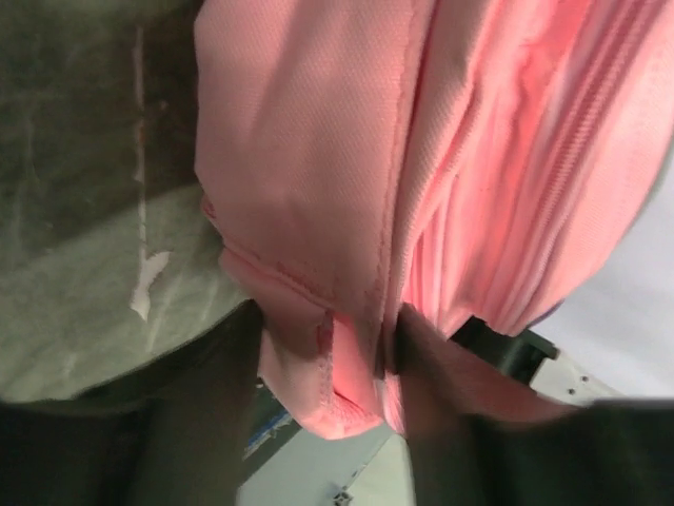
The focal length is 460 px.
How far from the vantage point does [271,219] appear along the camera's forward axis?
12.7cm

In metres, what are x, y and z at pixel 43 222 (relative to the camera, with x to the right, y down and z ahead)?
(-0.090, -0.009, 0.140)

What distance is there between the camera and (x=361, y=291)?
0.403ft

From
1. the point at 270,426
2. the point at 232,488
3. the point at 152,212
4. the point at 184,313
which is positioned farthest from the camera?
the point at 270,426

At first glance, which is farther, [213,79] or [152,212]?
[152,212]

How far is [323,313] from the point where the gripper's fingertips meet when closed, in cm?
1.8

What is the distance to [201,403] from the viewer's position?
3.29 inches

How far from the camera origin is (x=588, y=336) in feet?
2.310

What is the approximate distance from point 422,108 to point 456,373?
0.193 feet

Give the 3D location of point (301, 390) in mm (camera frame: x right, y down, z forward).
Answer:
(-11, 44, 146)

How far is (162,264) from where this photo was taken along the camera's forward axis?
18.9 cm

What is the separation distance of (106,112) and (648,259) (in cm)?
69.5

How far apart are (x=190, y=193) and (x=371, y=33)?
4.29 inches

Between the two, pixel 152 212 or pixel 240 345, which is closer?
pixel 240 345

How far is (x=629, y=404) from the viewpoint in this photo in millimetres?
33

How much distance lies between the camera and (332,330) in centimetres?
13.3

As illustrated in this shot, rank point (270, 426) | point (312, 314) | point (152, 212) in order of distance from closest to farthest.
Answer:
1. point (312, 314)
2. point (152, 212)
3. point (270, 426)

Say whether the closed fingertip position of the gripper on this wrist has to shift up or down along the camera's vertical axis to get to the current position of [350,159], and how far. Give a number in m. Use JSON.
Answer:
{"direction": "up", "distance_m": 0.040}

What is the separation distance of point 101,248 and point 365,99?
0.368 feet

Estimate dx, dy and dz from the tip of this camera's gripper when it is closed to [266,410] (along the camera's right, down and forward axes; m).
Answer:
(-0.051, 0.103, 0.200)

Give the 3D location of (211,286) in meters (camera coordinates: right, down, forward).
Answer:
(-0.061, 0.016, 0.221)

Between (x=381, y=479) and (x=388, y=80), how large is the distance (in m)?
0.909

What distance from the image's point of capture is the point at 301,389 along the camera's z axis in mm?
145

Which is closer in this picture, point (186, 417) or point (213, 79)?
point (186, 417)

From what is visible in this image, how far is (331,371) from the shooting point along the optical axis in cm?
14.1

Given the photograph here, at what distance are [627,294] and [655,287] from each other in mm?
38

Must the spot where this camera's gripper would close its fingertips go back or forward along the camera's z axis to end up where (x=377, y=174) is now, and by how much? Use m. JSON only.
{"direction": "back", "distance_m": 0.041}
